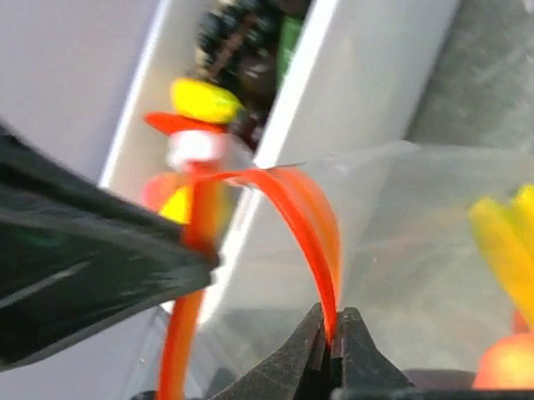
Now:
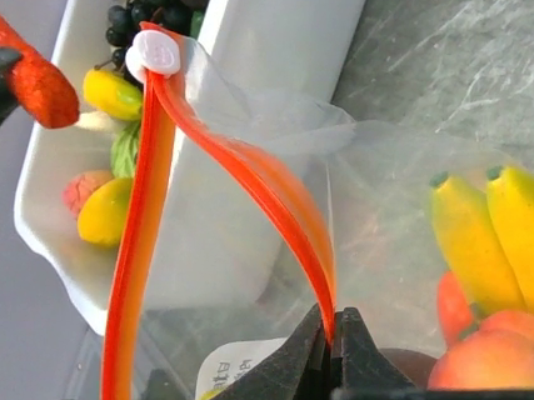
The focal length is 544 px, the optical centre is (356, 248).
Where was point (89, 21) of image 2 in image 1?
[180, 27]
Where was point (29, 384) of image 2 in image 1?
[95, 374]
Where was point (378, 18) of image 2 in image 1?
[467, 30]
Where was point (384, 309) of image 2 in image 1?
[465, 320]
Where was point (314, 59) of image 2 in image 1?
[404, 69]
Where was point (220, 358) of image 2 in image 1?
hidden
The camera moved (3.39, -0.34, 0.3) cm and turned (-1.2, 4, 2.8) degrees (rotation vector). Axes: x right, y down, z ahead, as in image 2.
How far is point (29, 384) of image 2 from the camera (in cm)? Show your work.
Same point in image 1: (95, 374)
Lens distortion: small
Corrected for the turn = (95, 374) rotated by (1.2, -4, -2.8) degrees = (55, 380)
Shift in x = 55 - 29 = 26 px
Pixels from centre = 55 - 356 = -301 px
Depth = (focal length * move right - pixels from centre * move ahead) / shift = (544 * 3.39 - (-301) * 0.3) / 26 = (1844.16 - (-90.3)) / 26 = 1934.46 / 26 = 74.4 cm
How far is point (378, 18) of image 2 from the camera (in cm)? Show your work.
Same point in image 1: (467, 30)
Lens distortion: small
Corrected for the turn = (467, 30) rotated by (1.2, -4, -2.8) degrees = (418, 15)
Shift in x = 418 - 378 = 40 px
Pixels from centre = 418 - 356 = 62 px
Depth = (focal length * move right - pixels from centre * move ahead) / shift = (544 * 3.39 - 62 * 0.3) / 40 = (1844.16 - 18.6) / 40 = 1825.56 / 40 = 45.6 cm
